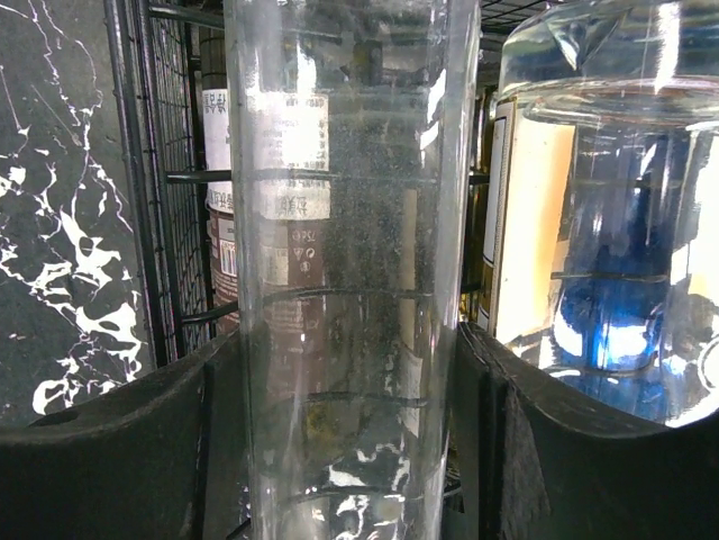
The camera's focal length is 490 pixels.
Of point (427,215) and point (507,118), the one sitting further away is point (507,118).
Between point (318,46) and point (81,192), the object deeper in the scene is point (81,192).
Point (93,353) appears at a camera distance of 25.9 cm.
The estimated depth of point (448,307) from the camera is 12.7 cm.
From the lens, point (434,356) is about 12.8 cm away.
